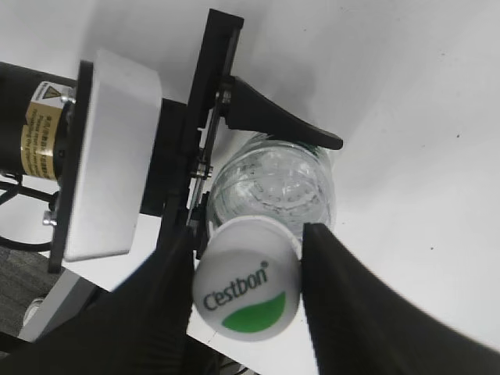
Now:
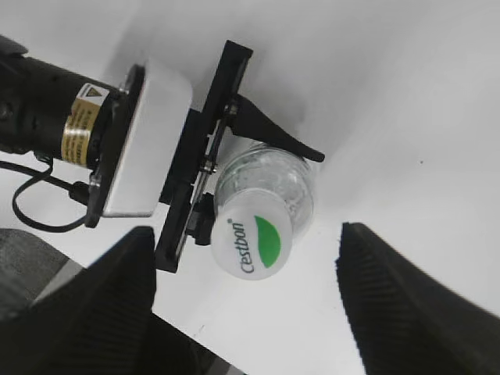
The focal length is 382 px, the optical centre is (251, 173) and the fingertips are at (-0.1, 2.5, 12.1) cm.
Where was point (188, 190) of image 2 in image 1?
[181, 199]
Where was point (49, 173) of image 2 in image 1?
[21, 185]
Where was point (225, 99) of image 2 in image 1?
[215, 84]
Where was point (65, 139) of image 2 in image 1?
[24, 154]
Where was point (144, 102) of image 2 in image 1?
[94, 115]
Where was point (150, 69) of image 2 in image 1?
[98, 66]
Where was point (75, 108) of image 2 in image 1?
[31, 116]
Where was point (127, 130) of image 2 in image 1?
[80, 154]
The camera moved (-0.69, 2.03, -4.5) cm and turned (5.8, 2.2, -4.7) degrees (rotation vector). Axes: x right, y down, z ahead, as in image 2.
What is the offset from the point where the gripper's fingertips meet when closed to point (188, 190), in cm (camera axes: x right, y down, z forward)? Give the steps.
Same point in image 1: (181, 199)
Lens distortion: small
With the camera's turn undone = (181, 199) rotated by (-5.8, -2.2, 4.7) degrees = (161, 232)
Shift in y = 232 - 190 = 42 px
Pixels from centre = 232 - 173 = 59 px
Depth = (focal length * move down - pixels from centre * move ahead) / shift = (382 * 2.03 - 59 * (-4.5)) / 42 = (775.46 - (-265.5)) / 42 = 1040.96 / 42 = 24.8 cm
Right of the camera = (x - centre x) * depth / focal length = (188 - 251) * 24.8 / 382 = -4.1 cm
Down from the camera = (y - centre y) * depth / focal length = (190 - 173) * 24.8 / 382 = 1.1 cm
From the fingertips = (right, down, depth) - fingertips = (-4.1, 1.1, 24.8) - (-0.1, 2.5, 12.1) = (-4.0, -1.4, 12.7) cm
Between the fingers? no
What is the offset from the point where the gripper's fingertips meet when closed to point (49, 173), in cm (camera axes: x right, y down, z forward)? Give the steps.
Same point in image 1: (21, 185)
Lens distortion: small
With the camera's turn undone = (21, 185) rotated by (-5.8, -2.2, 4.7) degrees = (-3, 205)
Shift in x = -3 - 49 = -52 px
Pixels from centre = -3 - 251 = -254 px
Depth = (focal length * move right - pixels from centre * move ahead) / shift = (382 * (-0.69) - (-254) * (-4.5)) / (-52) = (-263.58 - 1143) / (-52) = -1406.58 / (-52) = 27.0 cm
Right of the camera = (x - centre x) * depth / focal length = (49 - 251) * 27.0 / 382 = -14.3 cm
Down from the camera = (y - centre y) * depth / focal length = (173 - 173) * 27.0 / 382 = 0.0 cm
From the fingertips = (right, down, depth) - fingertips = (-14.3, 0.0, 27.0) - (-0.1, 2.5, 12.1) = (-14.2, -2.5, 14.9) cm
Between the fingers? no
